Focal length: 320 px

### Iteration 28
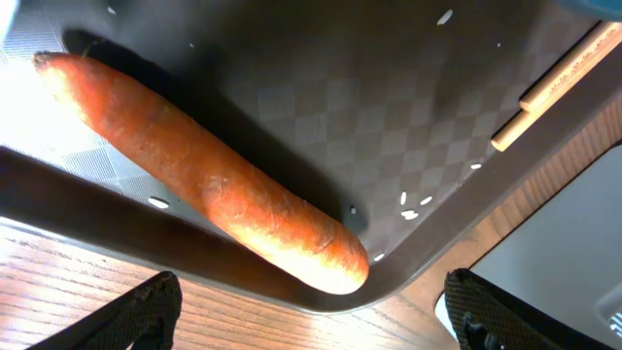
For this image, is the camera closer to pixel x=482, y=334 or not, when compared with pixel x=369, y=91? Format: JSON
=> {"value": true}
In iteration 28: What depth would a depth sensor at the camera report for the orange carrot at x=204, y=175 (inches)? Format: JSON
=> {"value_in": 3.7}
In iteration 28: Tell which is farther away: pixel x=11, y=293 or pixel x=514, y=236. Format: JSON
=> {"value": "pixel x=514, y=236"}

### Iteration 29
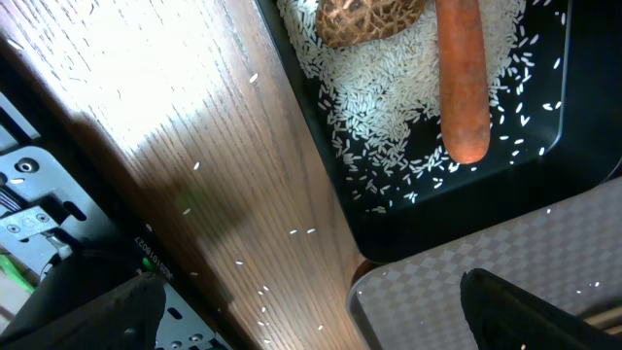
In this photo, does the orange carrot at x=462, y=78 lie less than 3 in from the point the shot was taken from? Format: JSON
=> {"value": false}
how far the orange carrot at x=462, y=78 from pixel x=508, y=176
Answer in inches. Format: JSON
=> {"value_in": 4.4}
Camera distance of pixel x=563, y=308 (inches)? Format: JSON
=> {"value_in": 14.4}
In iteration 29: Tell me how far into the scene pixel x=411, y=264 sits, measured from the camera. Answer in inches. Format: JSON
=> {"value_in": 11.4}
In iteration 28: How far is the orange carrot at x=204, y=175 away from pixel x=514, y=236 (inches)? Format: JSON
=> {"value_in": 8.6}
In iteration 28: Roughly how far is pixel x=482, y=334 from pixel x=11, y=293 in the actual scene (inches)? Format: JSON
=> {"value_in": 6.3}
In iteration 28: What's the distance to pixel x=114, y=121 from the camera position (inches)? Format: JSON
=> {"value_in": 3.2}
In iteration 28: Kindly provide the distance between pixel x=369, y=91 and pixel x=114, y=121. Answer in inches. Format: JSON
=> {"value_in": 3.3}
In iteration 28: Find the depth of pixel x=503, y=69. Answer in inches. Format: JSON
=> {"value_in": 5.4}
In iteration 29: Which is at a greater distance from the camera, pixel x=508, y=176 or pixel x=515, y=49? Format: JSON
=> {"value": "pixel x=508, y=176"}
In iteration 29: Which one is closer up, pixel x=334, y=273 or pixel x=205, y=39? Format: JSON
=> {"value": "pixel x=205, y=39"}
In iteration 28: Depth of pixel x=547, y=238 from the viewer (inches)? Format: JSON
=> {"value_in": 8.1}
